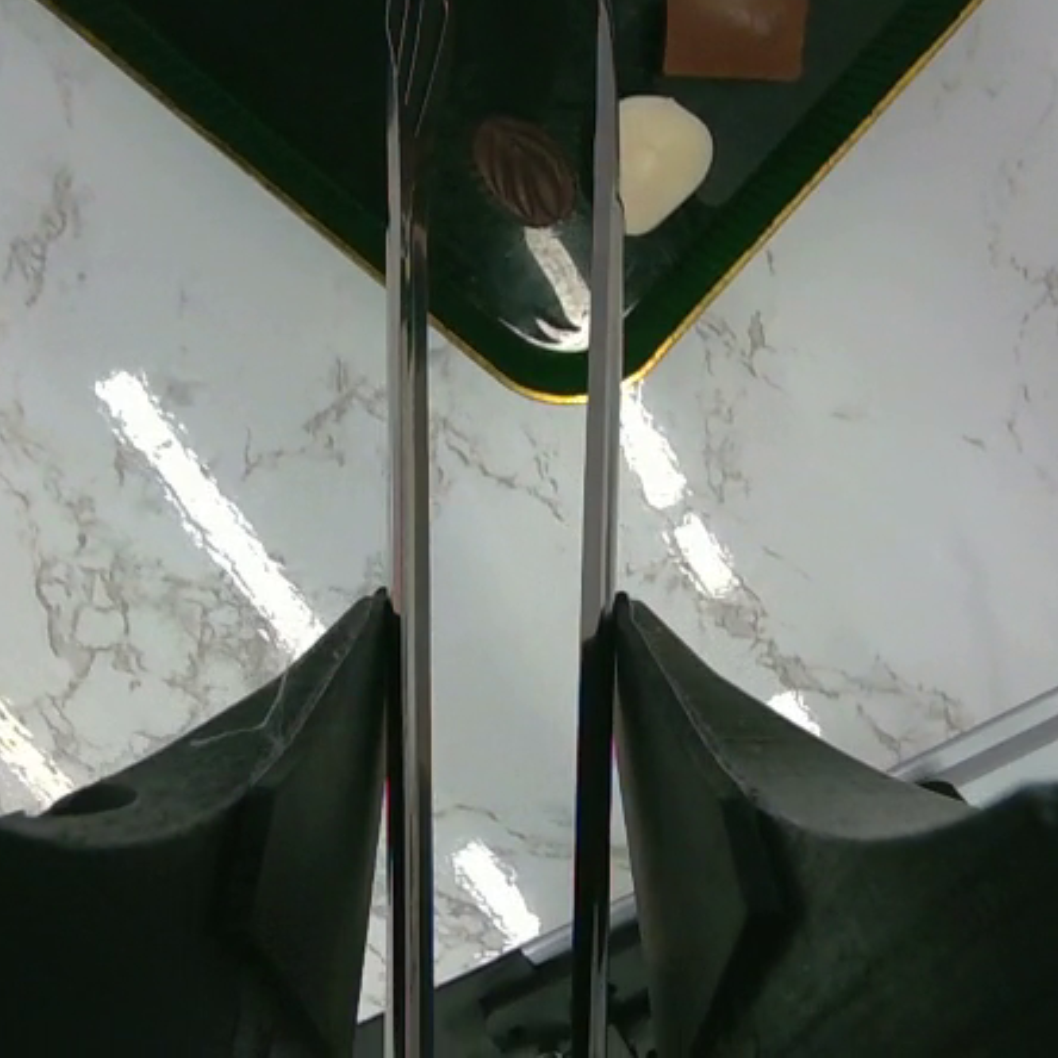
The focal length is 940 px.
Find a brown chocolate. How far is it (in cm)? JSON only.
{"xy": [744, 34], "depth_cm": 23.5}
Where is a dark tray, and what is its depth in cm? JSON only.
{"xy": [246, 20], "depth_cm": 24.1}
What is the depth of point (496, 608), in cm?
30.6
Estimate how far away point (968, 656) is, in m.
0.326
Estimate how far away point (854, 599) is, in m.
0.315
